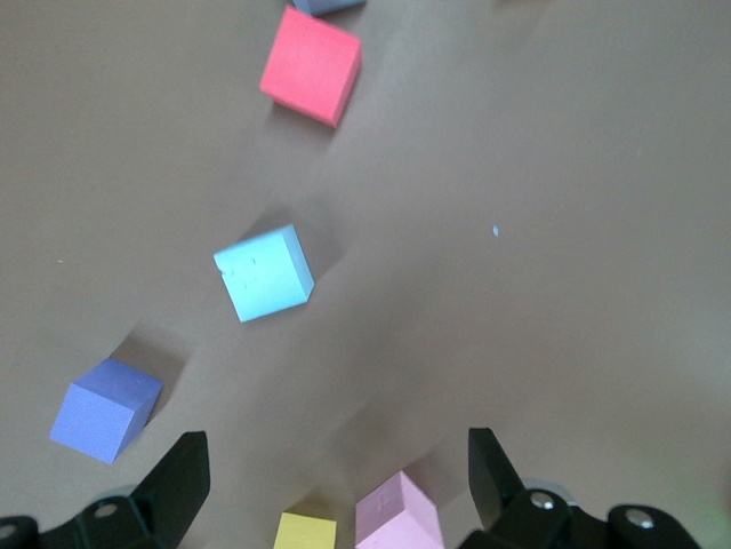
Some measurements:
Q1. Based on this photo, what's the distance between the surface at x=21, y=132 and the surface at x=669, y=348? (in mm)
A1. about 646 mm

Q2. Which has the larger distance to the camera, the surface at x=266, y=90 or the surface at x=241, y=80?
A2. the surface at x=241, y=80

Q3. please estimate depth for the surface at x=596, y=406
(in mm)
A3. about 453 mm

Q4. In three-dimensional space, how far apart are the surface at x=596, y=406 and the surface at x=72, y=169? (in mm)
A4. about 558 mm

